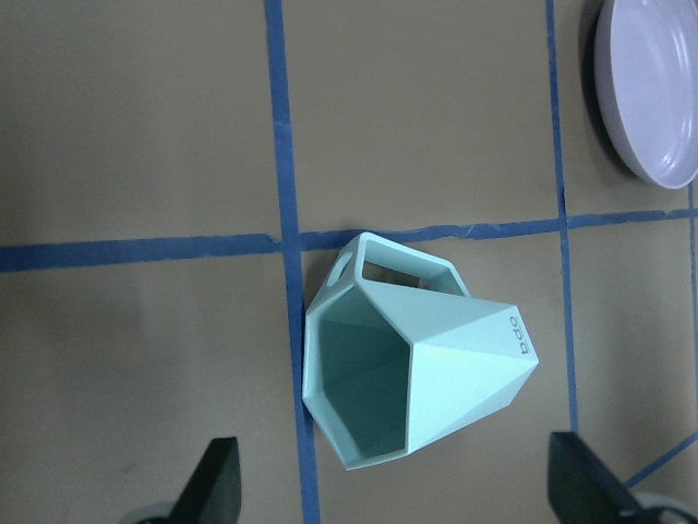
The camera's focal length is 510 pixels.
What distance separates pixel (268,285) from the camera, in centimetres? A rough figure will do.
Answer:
25 cm
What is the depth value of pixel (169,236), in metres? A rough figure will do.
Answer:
0.22 m
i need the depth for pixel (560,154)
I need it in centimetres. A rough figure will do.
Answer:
40 cm
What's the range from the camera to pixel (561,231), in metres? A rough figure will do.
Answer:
0.40 m
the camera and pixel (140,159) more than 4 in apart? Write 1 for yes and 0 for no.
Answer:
1
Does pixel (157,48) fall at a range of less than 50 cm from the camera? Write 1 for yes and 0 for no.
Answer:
1
